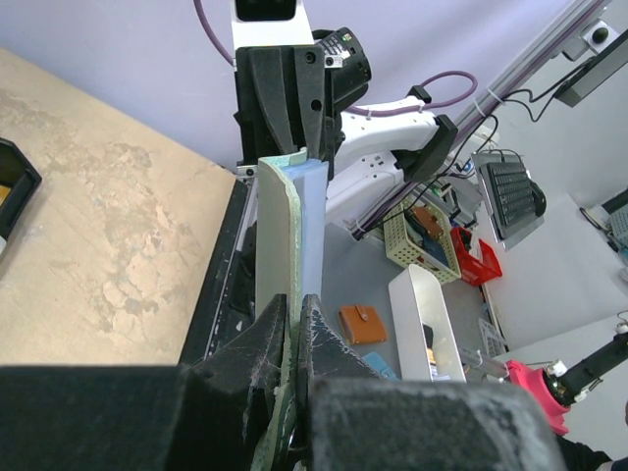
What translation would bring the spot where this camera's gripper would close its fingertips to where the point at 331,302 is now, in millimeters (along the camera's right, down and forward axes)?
(33, 106, 635)

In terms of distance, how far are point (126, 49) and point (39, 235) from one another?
1.357ft

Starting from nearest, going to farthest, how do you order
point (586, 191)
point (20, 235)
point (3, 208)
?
point (3, 208) < point (20, 235) < point (586, 191)

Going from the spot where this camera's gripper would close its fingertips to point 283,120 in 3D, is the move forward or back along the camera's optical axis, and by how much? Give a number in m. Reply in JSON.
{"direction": "forward", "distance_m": 0.106}

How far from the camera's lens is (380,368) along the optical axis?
2.363ft

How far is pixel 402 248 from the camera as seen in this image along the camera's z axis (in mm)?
982

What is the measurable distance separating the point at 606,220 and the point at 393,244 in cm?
247.4

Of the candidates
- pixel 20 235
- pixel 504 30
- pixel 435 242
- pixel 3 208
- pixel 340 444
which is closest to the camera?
pixel 340 444

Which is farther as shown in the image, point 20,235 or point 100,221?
point 100,221

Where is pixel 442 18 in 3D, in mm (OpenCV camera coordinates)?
(222, -397, 680)

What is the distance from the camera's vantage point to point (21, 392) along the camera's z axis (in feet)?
0.10

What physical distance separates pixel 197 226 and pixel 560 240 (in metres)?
2.82

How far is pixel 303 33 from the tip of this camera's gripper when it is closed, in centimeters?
21.2

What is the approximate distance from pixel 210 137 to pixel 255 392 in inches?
33.94

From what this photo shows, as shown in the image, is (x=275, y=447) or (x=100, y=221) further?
(x=100, y=221)

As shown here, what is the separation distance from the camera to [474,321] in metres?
2.75

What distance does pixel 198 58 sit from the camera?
73.6cm

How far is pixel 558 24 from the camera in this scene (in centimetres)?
66.6

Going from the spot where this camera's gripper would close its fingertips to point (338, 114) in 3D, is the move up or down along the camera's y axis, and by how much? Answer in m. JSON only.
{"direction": "up", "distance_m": 0.163}

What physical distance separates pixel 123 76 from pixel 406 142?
1.967ft

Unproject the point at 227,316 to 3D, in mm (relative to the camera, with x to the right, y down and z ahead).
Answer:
(-151, 128, 628)

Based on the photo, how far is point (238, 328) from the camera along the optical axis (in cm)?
62.7

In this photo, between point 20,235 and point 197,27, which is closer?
point 20,235

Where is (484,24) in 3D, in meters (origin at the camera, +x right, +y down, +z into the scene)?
(0.300, -0.390, 0.685)

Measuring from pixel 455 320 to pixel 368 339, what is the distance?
6.716 ft

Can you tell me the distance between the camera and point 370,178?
1.960 ft

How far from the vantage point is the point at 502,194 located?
28.67 inches
